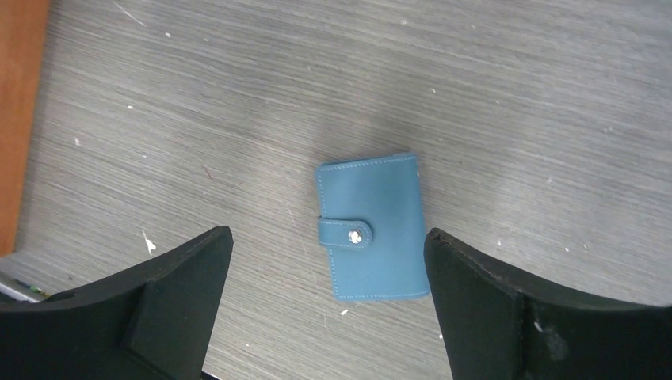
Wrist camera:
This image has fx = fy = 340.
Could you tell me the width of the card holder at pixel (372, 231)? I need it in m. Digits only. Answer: 0.076
